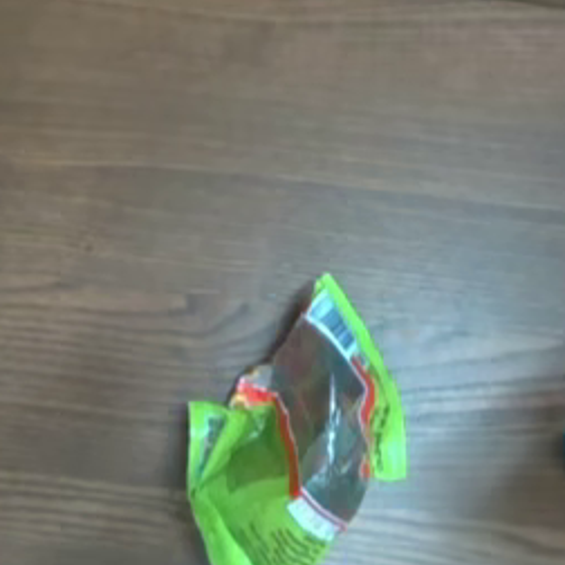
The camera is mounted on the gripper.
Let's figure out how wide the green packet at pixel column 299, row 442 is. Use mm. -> 102 mm
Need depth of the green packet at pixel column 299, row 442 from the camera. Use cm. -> 40.4 cm
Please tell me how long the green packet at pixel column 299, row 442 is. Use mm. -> 145 mm
